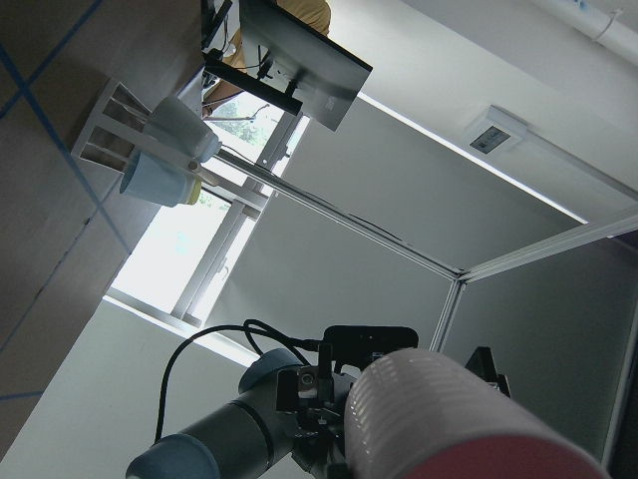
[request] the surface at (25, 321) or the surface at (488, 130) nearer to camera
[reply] The surface at (25, 321).
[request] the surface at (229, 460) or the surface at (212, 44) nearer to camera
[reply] The surface at (229, 460).
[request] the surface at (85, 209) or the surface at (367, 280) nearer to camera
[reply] The surface at (85, 209).
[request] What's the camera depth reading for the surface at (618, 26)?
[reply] 7.1 feet.
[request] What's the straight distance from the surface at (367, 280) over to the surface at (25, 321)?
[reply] 6.5 feet.
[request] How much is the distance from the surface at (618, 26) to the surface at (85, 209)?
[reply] 8.1 feet.
